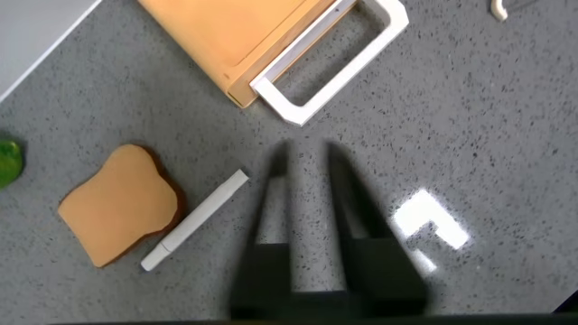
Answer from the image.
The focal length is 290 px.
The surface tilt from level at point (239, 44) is 1 deg.
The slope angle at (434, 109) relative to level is 0 deg.
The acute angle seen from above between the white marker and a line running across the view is 43 deg.
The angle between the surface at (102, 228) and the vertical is 89 deg.
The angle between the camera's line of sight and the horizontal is 87 deg.
